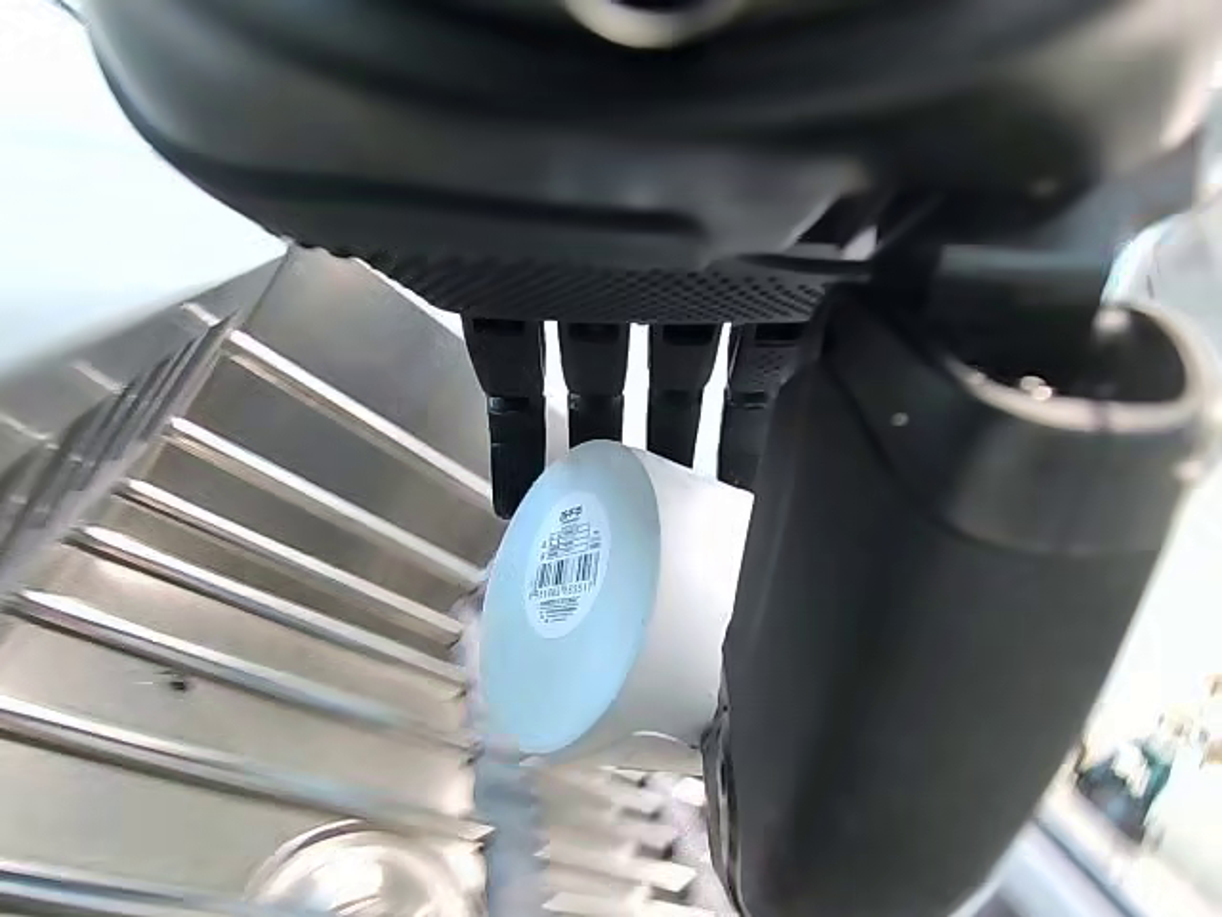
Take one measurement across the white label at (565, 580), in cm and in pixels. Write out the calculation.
Physical span ≈ 2.8 cm
Opposite edges: (559, 634), (575, 494)
Span in pixels = sqrt((575 - 559)^2 + (634 - 494)^2) = 141 px
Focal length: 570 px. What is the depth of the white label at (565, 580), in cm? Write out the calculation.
Distance = focal length * physical span / span in pixels = 570 * 2.8 / 141 = 11.3 cm
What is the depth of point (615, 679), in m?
0.091
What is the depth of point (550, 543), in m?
0.117
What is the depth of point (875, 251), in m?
0.052
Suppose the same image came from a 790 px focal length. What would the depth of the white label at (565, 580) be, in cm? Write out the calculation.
Distance = focal length * physical span / span in pixels = 790 * 2.8 / 141 = 15.7 cm
